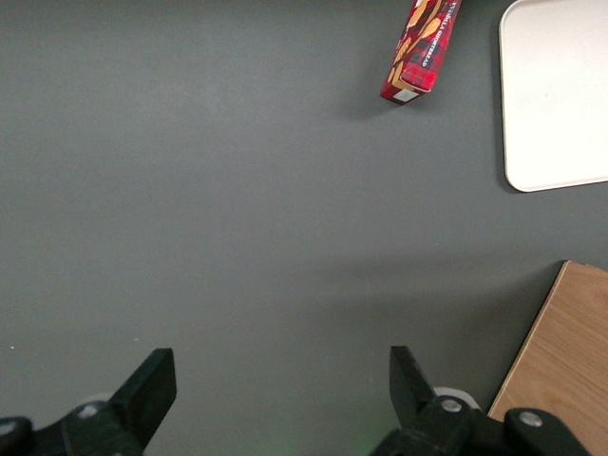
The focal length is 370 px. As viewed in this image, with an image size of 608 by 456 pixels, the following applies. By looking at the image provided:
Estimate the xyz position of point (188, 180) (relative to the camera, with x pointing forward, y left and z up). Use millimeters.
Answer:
(548, 176, 79)

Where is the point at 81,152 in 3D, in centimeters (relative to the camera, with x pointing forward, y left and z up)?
(54.1, 33.3, 11.9)

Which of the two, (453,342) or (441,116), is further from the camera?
(453,342)

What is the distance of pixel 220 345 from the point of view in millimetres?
589

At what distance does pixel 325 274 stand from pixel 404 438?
48.8cm

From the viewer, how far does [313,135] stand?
53.8 cm

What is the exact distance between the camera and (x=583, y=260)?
569mm

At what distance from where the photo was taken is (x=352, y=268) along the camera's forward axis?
569 mm

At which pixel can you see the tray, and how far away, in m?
(560, 95), 0.528 m

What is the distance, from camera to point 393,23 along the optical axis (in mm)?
515

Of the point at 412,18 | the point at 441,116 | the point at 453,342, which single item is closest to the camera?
the point at 412,18

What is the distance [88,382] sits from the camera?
599mm

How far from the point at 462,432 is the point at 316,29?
542 mm

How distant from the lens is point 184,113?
53.3 centimetres

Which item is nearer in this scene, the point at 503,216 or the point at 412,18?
the point at 412,18

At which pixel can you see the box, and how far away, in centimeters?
[420, 48], 42.4 centimeters

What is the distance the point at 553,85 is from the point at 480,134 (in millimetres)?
121

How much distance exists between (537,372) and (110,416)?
60.5 centimetres

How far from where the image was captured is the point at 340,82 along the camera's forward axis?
0.53 m
